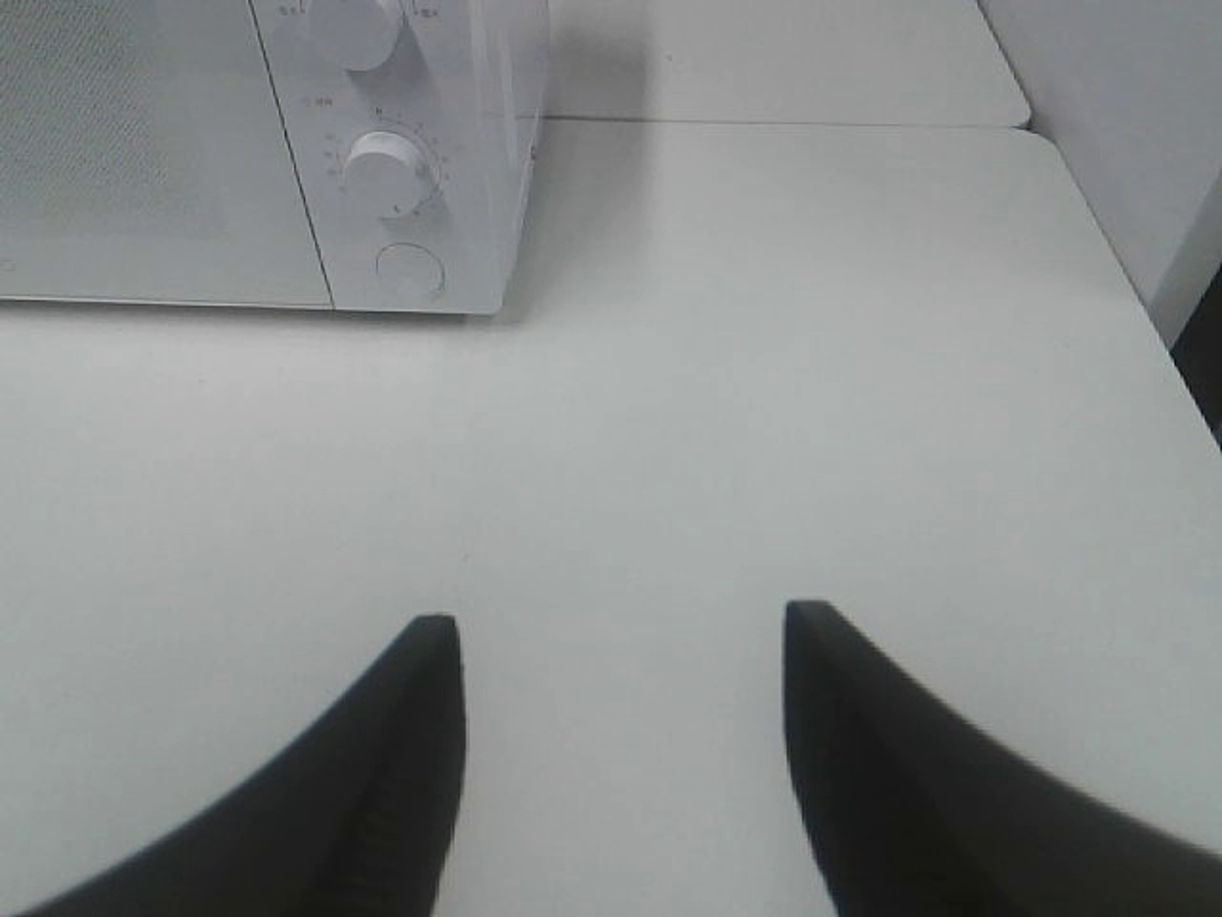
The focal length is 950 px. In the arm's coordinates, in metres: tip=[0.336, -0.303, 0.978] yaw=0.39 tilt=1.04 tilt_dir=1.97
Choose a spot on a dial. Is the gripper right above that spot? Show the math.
Dial: pixel (354, 33)
Where the gripper would land: below the image
Error right in the image ≈ -0.102 m
Error up in the image ≈ 0.320 m
Image right, in the arm's axes = (cos(yaw), sin(yaw)) = (cos(0.39), sin(0.39)) = (0.925, 0.380)
Image up, in the arm's axes = (-sin(yaw), cos(yaw)) = (-0.380, 0.925)
Move = error right × image right + error up × image up = -0.102 × (0.925, 0.380) + 0.320 × (-0.380, 0.925) = (-0.216, 0.257) m
Target = tip + move = (0.336, -0.303) + (-0.216, 0.257) = (0.120, -0.046) m
Distance to move = √((-0.216)² + 0.257²) = 0.336 m
Lined up (within 0.02 m)? 0.336 ≥ 0.02, so no
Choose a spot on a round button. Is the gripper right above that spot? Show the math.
Round button: pixel (409, 268)
Where the gripper would land: below the image
Error right in the image ≈ -0.100 m
Error up in the image ≈ 0.324 m
Image right, in the arm's axes = (cos(yaw), sin(yaw)) = (cos(0.39), sin(0.39)) = (0.925, 0.380)
Image up, in the arm's axes = (-sin(yaw), cos(yaw)) = (-0.380, 0.925)
Move = error right × image right + error up × image up = -0.100 × (0.925, 0.380) + 0.324 × (-0.380, 0.925) = (-0.216, 0.262) m
Target = tip + move = (0.336, -0.303) + (-0.216, 0.262) = (0.120, -0.041) m
Distance to move = √((-0.216)² + 0.262²) = 0.340 m
Lined up (within 0.02 m)? 0.340 ≥ 0.02, so no
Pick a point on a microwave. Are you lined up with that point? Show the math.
Microwave: pixel (281, 153)
Where the gripper would land: below the image
Error right in the image ≈ -0.150 m
Error up in the image ≈ 0.331 m
Image right, in the arm's axes = (cos(yaw), sin(yaw)) = (cos(0.39), sin(0.39)) = (0.925, 0.380)
Image up, in the arm's axes = (-sin(yaw), cos(yaw)) = (-0.380, 0.925)
Move = error right × image right + error up × image up = -0.150 × (0.925, 0.380) + 0.331 × (-0.380, 0.925) = (-0.265, 0.249) m
Target = tip + move = (0.336, -0.303) + (-0.265, 0.249) = (0.071, -0.054) m
Distance to move = √((-0.265)² + 0.249²) = 0.364 m
Lined up (within 0.02 m)? 0.364 ≥ 0.02, so no
